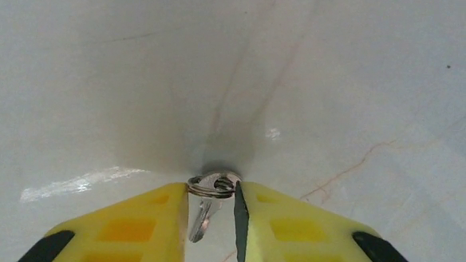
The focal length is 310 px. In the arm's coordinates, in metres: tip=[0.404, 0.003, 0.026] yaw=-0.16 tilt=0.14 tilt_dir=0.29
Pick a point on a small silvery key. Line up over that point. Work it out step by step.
Small silvery key: pixel (206, 212)
Going straight down, the gripper lands at: (211, 187)
Gap right in the image: about -0.002 m
Gap up in the image: about -0.012 m
Image right, in the arm's axes = (cos(yaw), sin(yaw)) = (cos(-0.16), sin(-0.16)) = (0.987, -0.159)
Image up, in the arm's axes = (-sin(yaw), cos(yaw)) = (0.159, 0.987)
Move = gap right * image right + gap up * image up = -0.002 * (0.987, -0.159) + (-0.012) * (0.159, 0.987) = (-0.004, -0.012) m
New position = tip + move = (0.404, 0.003) + (-0.004, -0.012) = (0.400, -0.009) m
Length of the move = sqrt((-0.004)^2 + (-0.012)^2) = 0.013 m
Lined up before moving (within 0.02 m)? 0.013 < 0.02, so yes
